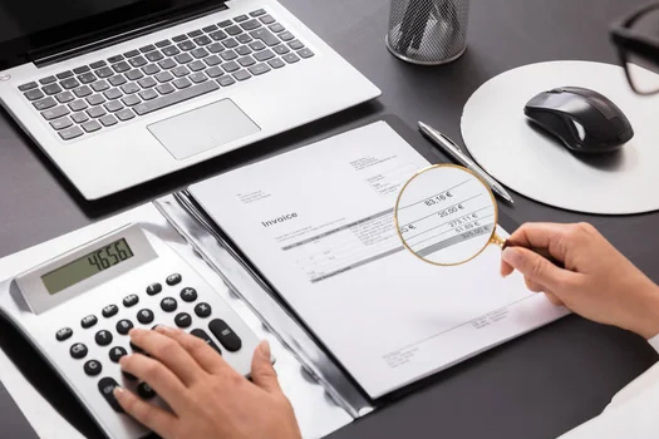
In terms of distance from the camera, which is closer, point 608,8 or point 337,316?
point 337,316

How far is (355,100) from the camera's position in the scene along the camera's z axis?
1.00 meters

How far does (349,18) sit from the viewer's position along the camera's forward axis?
3.84 ft

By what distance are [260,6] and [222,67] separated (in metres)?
0.13

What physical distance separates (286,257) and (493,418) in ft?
0.82

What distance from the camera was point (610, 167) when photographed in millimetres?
959

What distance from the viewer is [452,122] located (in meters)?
1.01

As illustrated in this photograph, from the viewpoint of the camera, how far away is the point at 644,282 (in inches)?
31.6

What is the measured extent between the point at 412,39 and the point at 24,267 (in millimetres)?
557

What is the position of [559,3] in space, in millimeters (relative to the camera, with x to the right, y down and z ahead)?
(332, -313, 1231)

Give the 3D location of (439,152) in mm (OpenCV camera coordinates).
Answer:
(126, -77, 969)

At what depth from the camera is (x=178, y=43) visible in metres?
1.04

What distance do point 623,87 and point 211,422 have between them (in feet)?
2.24

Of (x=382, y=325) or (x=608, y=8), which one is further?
(x=608, y=8)

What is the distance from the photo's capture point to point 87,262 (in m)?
0.76

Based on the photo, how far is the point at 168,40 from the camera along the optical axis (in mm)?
1041

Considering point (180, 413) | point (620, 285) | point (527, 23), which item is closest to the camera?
point (180, 413)

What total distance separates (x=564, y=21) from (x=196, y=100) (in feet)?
1.79

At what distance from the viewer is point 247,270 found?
32.7 inches

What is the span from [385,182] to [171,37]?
340 mm

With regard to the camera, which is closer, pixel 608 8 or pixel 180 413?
pixel 180 413

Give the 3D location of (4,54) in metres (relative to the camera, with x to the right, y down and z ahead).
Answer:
(-0.37, -0.19, 0.97)

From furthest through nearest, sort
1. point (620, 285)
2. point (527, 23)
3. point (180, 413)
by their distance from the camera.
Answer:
point (527, 23) > point (620, 285) > point (180, 413)
